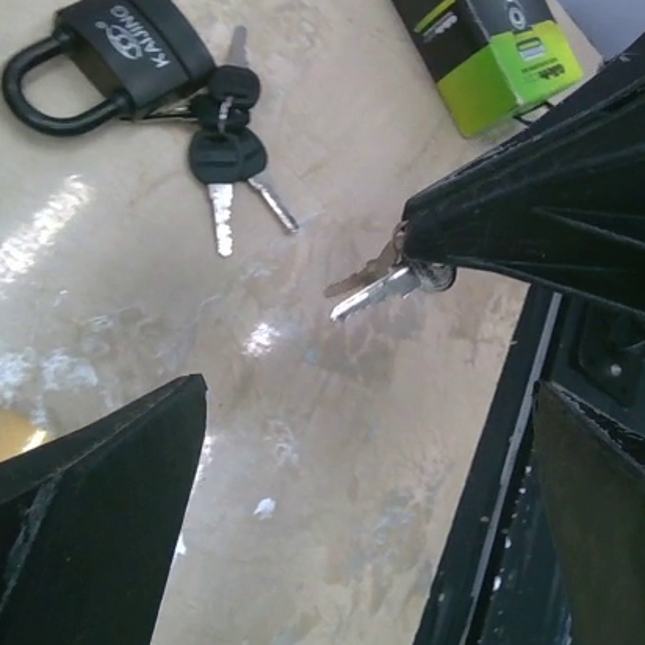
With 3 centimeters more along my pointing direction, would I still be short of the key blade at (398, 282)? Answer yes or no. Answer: Yes
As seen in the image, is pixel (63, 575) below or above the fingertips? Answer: Below
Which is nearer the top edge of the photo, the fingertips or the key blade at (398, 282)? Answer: The key blade at (398, 282)
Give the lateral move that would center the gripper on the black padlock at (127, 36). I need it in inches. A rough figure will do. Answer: Left: 4 inches
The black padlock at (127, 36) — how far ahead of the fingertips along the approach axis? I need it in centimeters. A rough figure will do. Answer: 19 centimeters
